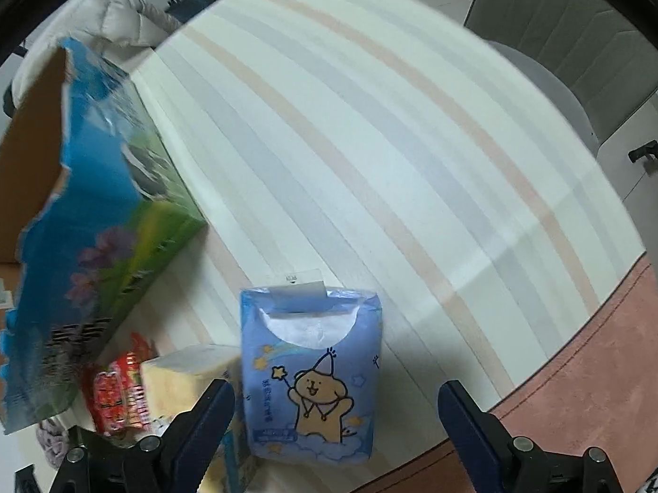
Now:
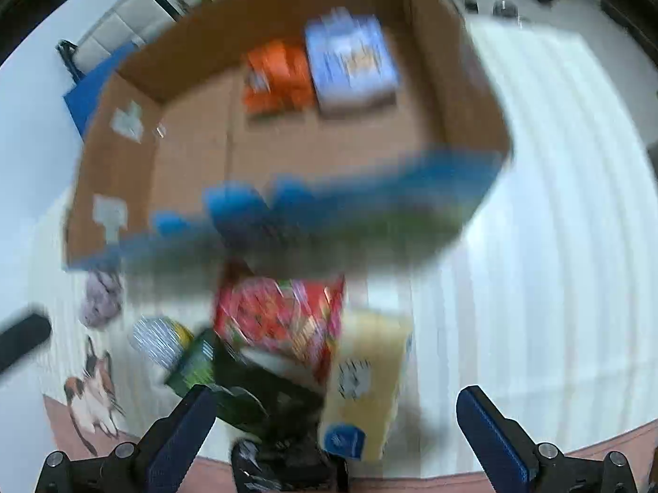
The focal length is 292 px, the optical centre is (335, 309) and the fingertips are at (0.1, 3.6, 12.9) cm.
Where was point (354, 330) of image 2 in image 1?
[152, 389]
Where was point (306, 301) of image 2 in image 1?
[122, 376]
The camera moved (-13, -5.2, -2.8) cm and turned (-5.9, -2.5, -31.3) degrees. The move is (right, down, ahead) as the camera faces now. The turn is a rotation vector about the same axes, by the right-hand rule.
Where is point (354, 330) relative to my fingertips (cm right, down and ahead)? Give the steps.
Match in image 1: (152, 389)
Lens distortion: too large to triangulate
Estimated depth ≈ 18.4 cm
Right of the camera = (x − centre x) × depth / focal length = (354 − 335) × 18.4 / 292 = 1.2 cm
Down from the camera = (y − centre y) × depth / focal length = (330 − 309) × 18.4 / 292 = 1.3 cm
From the fingertips = (right, down, depth) − fingertips = (1.2, 1.3, 18.4) − (0.1, 3.6, 12.9) = (1.1, -2.3, 5.5) cm
Between the fingers? no
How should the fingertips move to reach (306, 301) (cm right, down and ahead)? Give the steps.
Match in image 1: (122, 376)
Lens distortion: too large to triangulate
Estimated depth ≈ 20.1 cm
Right of the camera = (x − centre x) × depth / focal length = (306 − 335) × 20.1 / 292 = -2.0 cm
Down from the camera = (y − centre y) × depth / focal length = (301 − 309) × 20.1 / 292 = -0.6 cm
From the fingertips = (right, down, depth) − fingertips = (-2.0, -0.6, 20.1) − (0.1, 3.6, 12.9) = (-2.1, -4.2, 7.2) cm
Between the fingers? no
